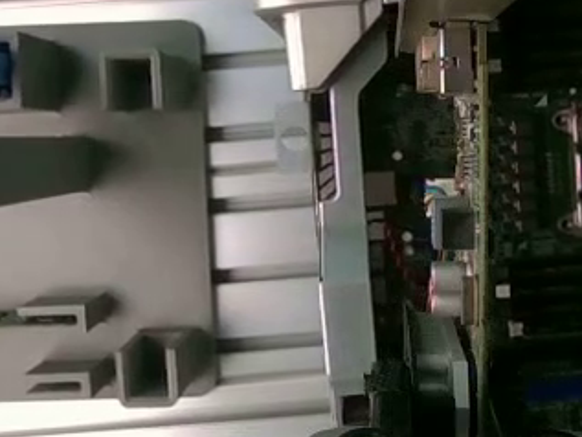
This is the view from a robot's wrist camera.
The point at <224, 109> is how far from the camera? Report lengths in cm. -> 40.8
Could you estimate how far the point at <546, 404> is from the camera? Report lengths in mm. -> 382
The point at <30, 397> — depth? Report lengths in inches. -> 16.4
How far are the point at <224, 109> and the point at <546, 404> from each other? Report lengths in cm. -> 23.9
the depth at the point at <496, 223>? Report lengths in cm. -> 37.3
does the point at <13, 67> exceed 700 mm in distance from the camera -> no
